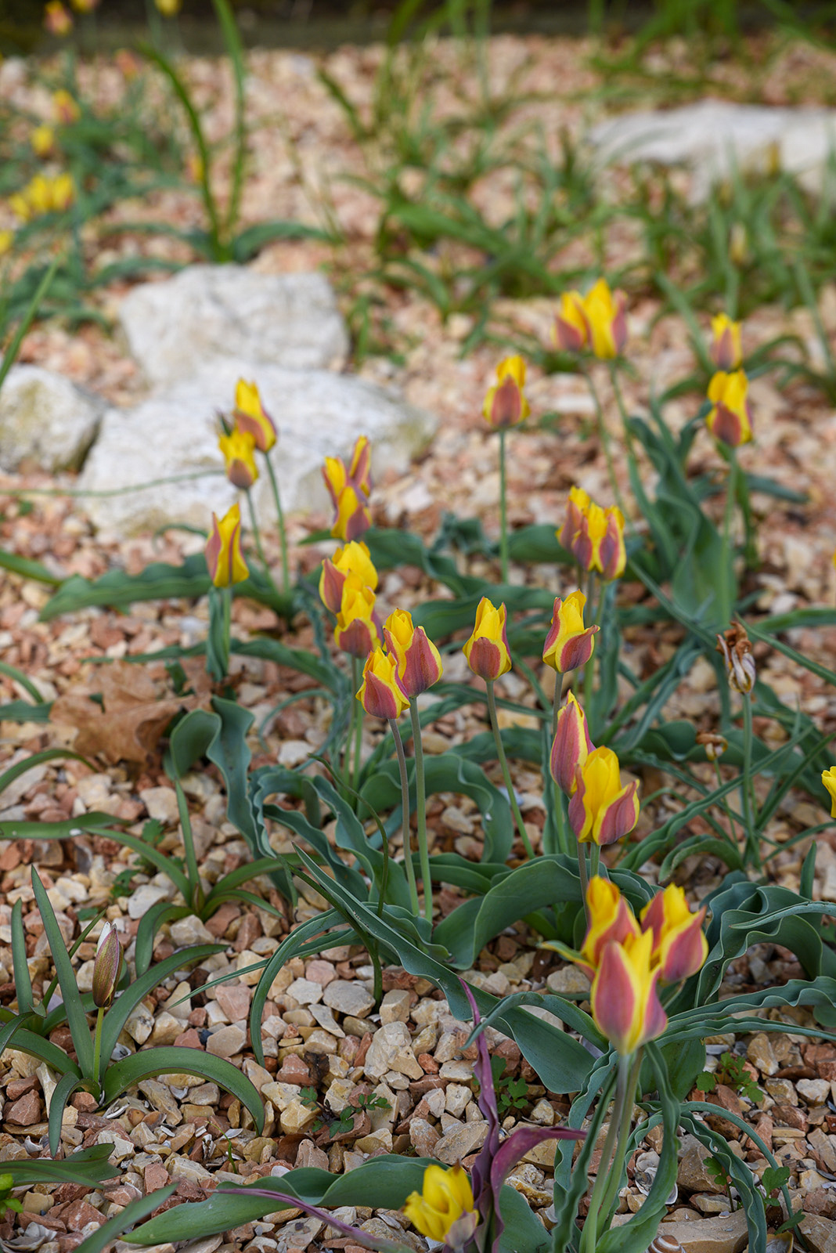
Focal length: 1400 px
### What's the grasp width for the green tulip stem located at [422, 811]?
0.004 meters

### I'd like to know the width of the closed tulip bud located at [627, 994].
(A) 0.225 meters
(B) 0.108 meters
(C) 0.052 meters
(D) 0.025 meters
(D)

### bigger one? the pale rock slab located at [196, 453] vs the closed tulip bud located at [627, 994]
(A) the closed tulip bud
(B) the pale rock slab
(B)

